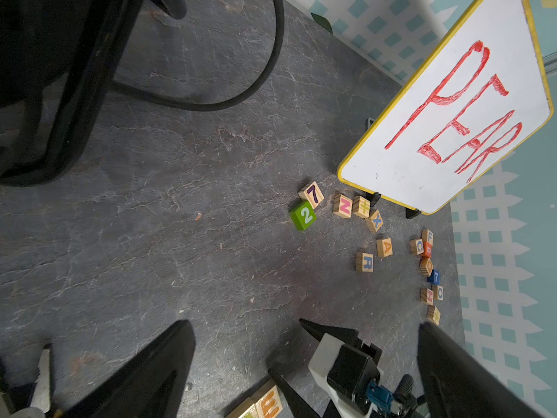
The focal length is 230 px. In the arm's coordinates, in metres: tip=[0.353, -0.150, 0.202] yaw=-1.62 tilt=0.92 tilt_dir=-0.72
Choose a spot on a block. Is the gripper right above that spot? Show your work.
Block: at (311, 193)
Going straight down, the gripper lands at: (186, 287)
Error right in the image ≈ 0.154 m
Error up in the image ≈ 0.113 m
Image right, in the arm's axes = (cos(yaw), sin(yaw)) = (cos(-1.62), sin(-1.62)) = (-0.049, -0.999)
Image up, in the arm's axes = (-sin(yaw), cos(yaw)) = (0.999, -0.049)
Move = error right · image right + error up · image up = 0.154 · (-0.049, -0.999) + 0.113 · (0.999, -0.049) = (0.105, -0.159) m
New position = tip + move = (0.353, -0.150) + (0.105, -0.159) = (0.458, -0.309) m
Distance to move = √(0.105² + (-0.159)²) = 0.191 m
Lined up (within 0.02 m)? 0.191 ≥ 0.02, so no
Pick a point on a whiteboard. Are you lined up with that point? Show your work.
Whiteboard: at (473, 103)
Going straight down, the gripper lands at: (186, 287)
Error right in the image ≈ 0.323 m
Error up in the image ≈ 0.232 m
Image right, in the arm's axes = (cos(yaw), sin(yaw)) = (cos(-1.62), sin(-1.62)) = (-0.049, -0.999)
Image up, in the arm's axes = (-sin(yaw), cos(yaw)) = (0.999, -0.049)
Move = error right · image right + error up · image up = 0.323 · (-0.049, -0.999) + 0.232 · (0.999, -0.049) = (0.216, -0.334) m
New position = tip + move = (0.353, -0.150) + (0.216, -0.334) = (0.569, -0.484) m
Distance to move = √(0.216² + (-0.334)²) = 0.398 m
Lined up (within 0.02 m)? 0.398 ≥ 0.02, so no
